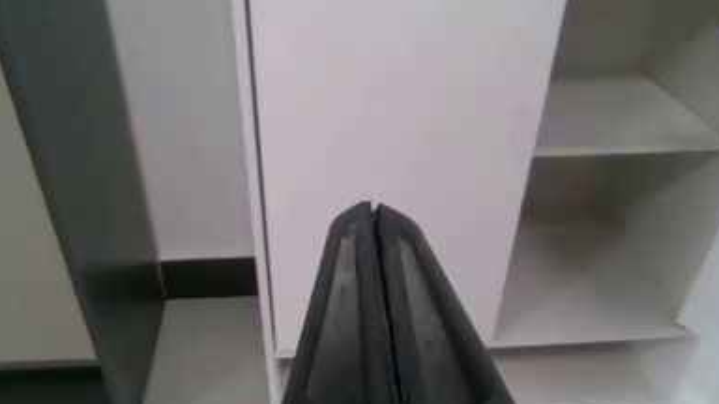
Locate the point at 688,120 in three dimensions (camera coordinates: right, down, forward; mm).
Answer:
(397, -97, 774)

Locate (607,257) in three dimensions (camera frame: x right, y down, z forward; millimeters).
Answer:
(355, 81, 897)

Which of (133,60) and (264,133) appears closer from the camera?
(264,133)

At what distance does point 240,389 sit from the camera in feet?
2.86

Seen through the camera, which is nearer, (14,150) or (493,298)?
(14,150)

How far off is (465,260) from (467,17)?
274mm

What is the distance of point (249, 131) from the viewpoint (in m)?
0.59

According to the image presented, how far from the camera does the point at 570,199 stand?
99.5 cm

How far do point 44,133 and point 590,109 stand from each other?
635mm

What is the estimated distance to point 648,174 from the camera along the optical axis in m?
0.88

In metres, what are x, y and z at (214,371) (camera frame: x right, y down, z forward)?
(-0.219, 0.255, 0.891)

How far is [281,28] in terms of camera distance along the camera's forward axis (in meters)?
0.54

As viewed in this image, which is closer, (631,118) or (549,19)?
(549,19)

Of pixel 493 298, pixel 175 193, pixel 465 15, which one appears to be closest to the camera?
pixel 465 15

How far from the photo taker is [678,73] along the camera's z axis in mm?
824

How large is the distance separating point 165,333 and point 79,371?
15.6 cm

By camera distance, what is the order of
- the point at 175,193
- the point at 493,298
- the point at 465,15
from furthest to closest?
the point at 175,193 → the point at 493,298 → the point at 465,15

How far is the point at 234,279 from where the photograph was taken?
3.430 feet

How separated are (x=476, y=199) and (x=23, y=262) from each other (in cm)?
48.7

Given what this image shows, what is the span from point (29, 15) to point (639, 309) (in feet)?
2.60

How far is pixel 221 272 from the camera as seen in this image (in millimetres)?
1035

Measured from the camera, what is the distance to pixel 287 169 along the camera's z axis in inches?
24.23

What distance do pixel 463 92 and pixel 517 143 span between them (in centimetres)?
8.3
